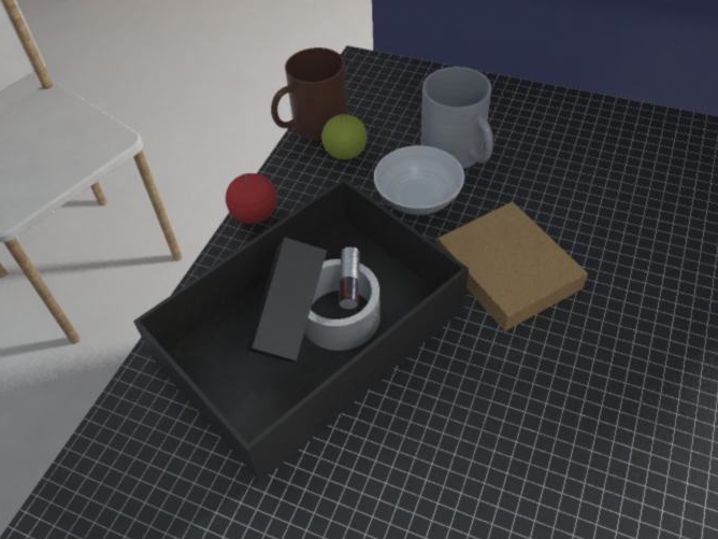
[request] Can you tell if the battery near [349, 278] is more than 10 inches away from the camera?
[reply] yes
[request] Which one's nearer, pixel [341, 97] or the block near [287, 300]?
[reply] block near [287, 300]
[request] closest to cam between the mug near [457, 123] and pixel [196, 400]?
[reply] pixel [196, 400]
[request] Who's farther from the camera here, pixel [418, 91] or pixel [194, 436]?
[reply] pixel [418, 91]
[request] What distance is pixel [414, 486] from the camera at in inches? Just the number.
[reply] 26.5
[request] Tell me how far into the scene pixel [255, 176] sits, measured from the camera. Use inches. Just the number.
[reply] 34.3
[request] Depth reading at pixel [582, 270] in inches? Just the number.
[reply] 31.2
[request] Measure the straight-line distance from pixel [418, 91] to the battery near [349, 278]. Use inches. Just the number.
[reply] 16.9
